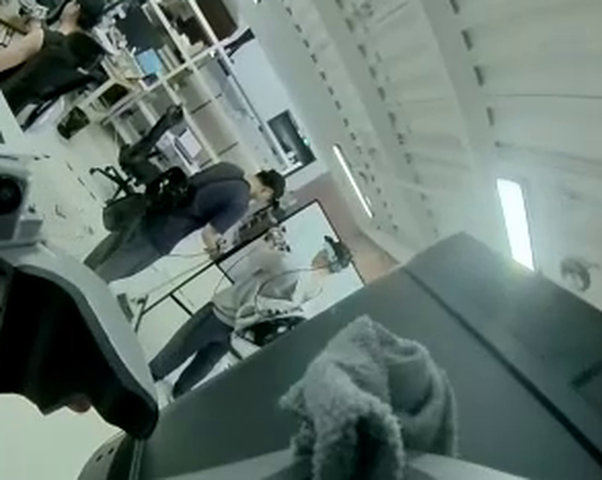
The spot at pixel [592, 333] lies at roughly 19.5 centimetres from the camera.
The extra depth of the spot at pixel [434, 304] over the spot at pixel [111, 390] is 20.4 centimetres.
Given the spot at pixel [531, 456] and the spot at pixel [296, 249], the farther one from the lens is the spot at pixel [296, 249].
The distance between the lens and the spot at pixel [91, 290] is 14.0 centimetres.
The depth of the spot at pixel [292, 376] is 34.0 centimetres.
